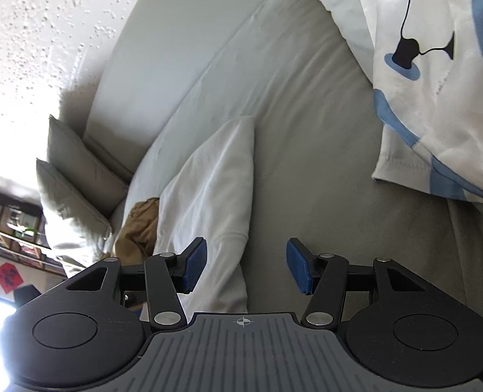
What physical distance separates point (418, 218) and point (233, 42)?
0.463 m

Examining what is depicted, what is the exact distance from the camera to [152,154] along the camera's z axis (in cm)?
67.6

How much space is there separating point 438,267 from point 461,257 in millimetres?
15

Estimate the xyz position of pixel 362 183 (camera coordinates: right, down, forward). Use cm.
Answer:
(8.0, -0.8, 15.7)

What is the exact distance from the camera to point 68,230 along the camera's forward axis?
33.61 inches

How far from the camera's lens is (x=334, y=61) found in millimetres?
211

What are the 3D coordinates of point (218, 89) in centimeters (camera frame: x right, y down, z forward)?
(-4.1, -18.3, 41.7)

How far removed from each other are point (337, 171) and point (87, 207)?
0.954 meters

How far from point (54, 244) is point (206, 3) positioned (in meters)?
1.344

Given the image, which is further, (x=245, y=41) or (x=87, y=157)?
(x=87, y=157)

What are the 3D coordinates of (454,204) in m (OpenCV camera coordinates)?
(0.115, 0.006, 0.104)

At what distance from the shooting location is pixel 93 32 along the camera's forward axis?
1.803 feet

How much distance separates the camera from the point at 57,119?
80.4 centimetres

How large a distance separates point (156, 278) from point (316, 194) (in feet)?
0.456

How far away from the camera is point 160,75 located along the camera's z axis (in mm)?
549

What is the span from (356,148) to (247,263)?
0.124m

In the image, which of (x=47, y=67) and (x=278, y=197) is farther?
(x=47, y=67)

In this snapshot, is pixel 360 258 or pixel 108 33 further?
pixel 108 33

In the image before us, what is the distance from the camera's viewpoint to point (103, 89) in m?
0.631

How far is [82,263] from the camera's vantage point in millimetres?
1040

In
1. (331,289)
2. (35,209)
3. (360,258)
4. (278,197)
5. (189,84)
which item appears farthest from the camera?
(35,209)

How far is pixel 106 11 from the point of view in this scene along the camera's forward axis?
19.62 inches

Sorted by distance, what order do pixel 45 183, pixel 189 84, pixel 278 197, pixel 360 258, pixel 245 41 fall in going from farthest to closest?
pixel 45 183, pixel 189 84, pixel 245 41, pixel 278 197, pixel 360 258
